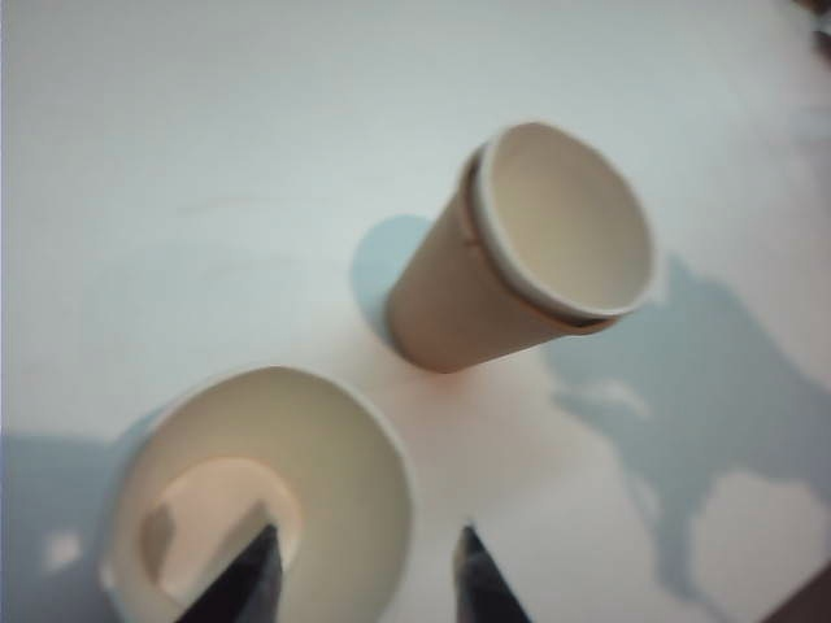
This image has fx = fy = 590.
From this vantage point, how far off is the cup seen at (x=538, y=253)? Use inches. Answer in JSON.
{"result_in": 10.1}

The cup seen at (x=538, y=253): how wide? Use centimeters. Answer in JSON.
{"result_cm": 7.0}

